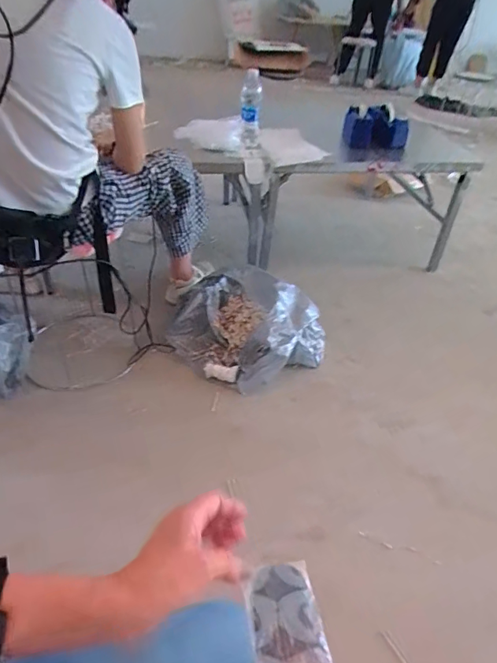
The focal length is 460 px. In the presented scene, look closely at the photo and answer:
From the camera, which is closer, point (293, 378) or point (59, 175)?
point (59, 175)

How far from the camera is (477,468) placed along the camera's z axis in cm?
113.1

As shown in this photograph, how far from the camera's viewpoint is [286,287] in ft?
4.666

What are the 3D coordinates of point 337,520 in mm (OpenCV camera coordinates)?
(200, 423, 1023)

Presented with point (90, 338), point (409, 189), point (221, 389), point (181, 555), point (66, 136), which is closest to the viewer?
point (181, 555)

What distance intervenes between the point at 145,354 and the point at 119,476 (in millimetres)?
384

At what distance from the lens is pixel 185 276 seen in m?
1.570

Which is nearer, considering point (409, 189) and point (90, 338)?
point (90, 338)

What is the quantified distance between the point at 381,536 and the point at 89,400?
817mm

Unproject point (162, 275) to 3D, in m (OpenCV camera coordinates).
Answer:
(-0.297, -0.192, 1.570)

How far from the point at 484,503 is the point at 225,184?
1.547 meters

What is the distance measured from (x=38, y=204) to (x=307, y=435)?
819mm

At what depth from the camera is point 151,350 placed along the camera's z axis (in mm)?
1388

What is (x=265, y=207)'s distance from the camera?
62.37 inches

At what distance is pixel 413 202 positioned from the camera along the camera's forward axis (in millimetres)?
2306

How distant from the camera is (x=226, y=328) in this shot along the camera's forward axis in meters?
1.441

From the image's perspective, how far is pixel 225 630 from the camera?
45.2 centimetres

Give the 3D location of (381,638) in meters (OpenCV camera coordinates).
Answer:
(0.245, 0.567, 0.843)

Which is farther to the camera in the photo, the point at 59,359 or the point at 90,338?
the point at 90,338

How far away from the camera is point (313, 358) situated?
4.563ft

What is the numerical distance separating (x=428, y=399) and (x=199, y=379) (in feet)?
2.162

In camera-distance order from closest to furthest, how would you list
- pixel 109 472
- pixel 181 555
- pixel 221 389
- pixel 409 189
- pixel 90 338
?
pixel 181 555
pixel 109 472
pixel 221 389
pixel 90 338
pixel 409 189

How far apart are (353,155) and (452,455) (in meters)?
1.079
